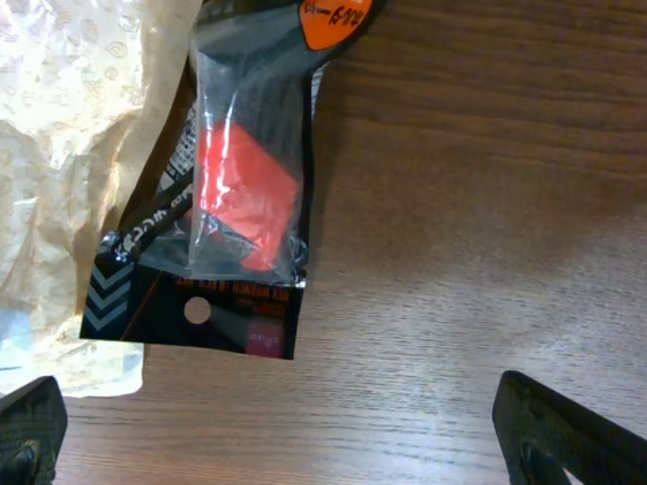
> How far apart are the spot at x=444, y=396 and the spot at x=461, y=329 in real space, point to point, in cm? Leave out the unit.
3.9
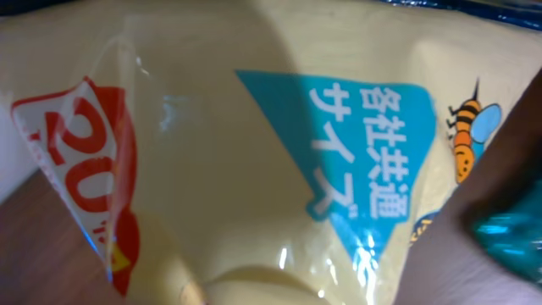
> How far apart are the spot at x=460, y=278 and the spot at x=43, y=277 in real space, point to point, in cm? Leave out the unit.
44.9
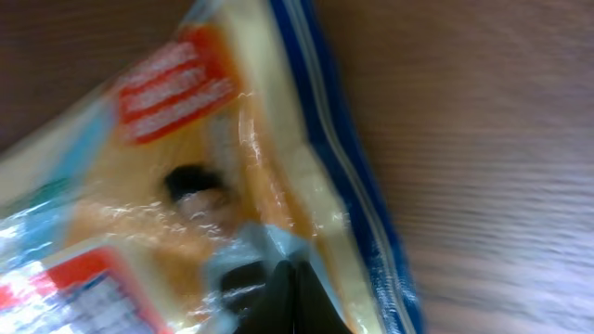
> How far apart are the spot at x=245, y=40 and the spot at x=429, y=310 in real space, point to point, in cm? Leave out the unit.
9.8
